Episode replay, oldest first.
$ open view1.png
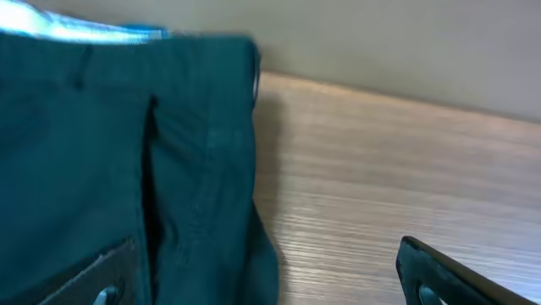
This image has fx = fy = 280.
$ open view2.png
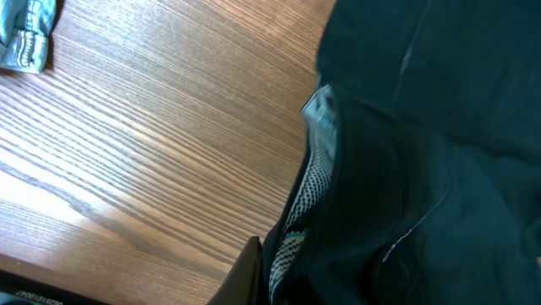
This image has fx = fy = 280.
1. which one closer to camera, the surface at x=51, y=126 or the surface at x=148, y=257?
The surface at x=51, y=126.
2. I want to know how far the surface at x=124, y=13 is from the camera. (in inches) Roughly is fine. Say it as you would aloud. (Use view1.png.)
Ten inches.
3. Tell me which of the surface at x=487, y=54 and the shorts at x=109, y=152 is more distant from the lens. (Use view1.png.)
The surface at x=487, y=54.
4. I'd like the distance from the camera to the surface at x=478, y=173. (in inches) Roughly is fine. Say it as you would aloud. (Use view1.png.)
Ten inches.
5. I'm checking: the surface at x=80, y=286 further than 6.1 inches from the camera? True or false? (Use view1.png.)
False.
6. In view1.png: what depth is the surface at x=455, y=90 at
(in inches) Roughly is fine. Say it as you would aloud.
Ten inches.
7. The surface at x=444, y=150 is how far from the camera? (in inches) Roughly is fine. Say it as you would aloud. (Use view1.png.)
Ten inches.
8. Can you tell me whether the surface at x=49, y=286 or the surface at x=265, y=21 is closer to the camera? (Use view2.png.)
The surface at x=265, y=21.
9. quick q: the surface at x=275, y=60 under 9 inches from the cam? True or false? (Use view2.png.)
False.
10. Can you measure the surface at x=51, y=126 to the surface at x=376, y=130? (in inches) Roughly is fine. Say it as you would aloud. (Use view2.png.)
Thirteen inches.
